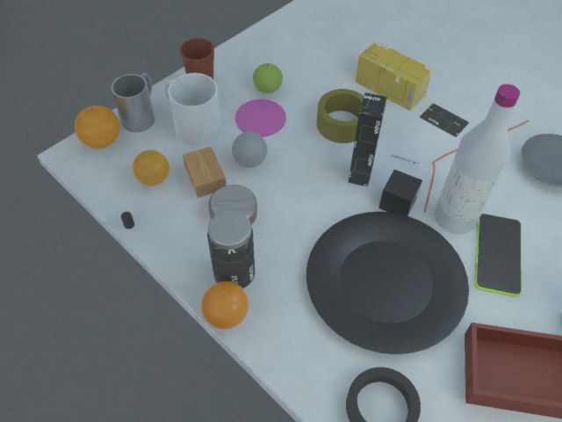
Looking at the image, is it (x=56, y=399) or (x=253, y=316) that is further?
(x=56, y=399)

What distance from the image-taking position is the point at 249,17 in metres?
2.461

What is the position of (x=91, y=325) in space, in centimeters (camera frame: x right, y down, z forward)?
(-52.5, 31.8, 165.2)

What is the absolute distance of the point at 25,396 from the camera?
1.534 m

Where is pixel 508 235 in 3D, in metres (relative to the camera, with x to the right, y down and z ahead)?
(0.397, 0.042, 1.037)

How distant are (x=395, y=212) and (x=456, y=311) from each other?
0.210m

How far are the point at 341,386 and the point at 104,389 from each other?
0.883m

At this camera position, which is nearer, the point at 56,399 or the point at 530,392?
the point at 530,392

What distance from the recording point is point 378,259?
1.010 meters

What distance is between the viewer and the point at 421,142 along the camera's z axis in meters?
1.173

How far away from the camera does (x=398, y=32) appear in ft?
4.504

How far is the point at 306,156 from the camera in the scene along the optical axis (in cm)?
115.0

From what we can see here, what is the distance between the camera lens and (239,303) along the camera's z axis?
0.898m

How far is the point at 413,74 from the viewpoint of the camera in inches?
46.53

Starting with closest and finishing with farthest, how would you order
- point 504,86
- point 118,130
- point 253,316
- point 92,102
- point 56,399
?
point 504,86
point 253,316
point 118,130
point 56,399
point 92,102

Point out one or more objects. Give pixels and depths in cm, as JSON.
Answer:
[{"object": "mug", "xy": [134, 107], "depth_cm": 112.9}, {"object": "block", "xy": [204, 171], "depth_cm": 108.2}]

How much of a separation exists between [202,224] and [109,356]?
0.732 m

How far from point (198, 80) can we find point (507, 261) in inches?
25.67
